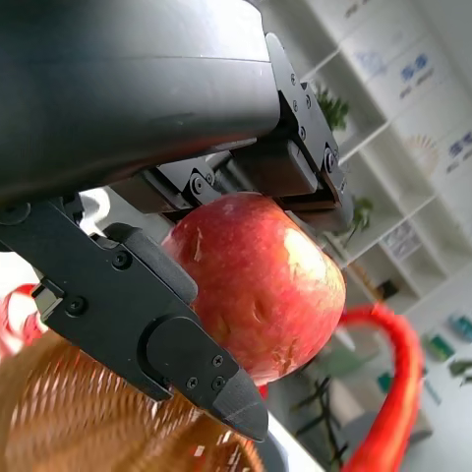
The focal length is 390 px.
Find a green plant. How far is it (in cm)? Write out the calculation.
Position in the image: (334, 108)
Edges: (325, 89), (344, 127)
Apparent size = √((344 − 325)² + (127 − 89)²) = 42 px
Real size ≈ 38.8 cm
Depth = focal length × real size ÷ apparent size = 390 × 38.8 ÷ 42 = 360.3 cm
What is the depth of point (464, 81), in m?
3.316
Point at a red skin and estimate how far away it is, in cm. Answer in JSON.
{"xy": [269, 304], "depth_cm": 12.5}
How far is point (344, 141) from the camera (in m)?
3.730
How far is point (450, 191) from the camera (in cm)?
361.3
